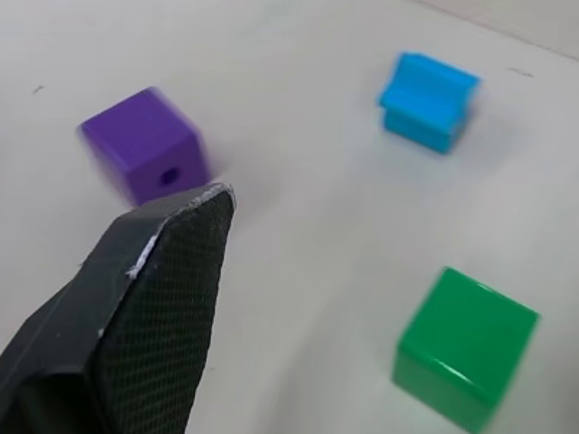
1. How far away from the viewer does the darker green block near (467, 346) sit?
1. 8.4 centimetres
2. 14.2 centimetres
2
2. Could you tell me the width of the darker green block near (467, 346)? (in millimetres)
28 millimetres
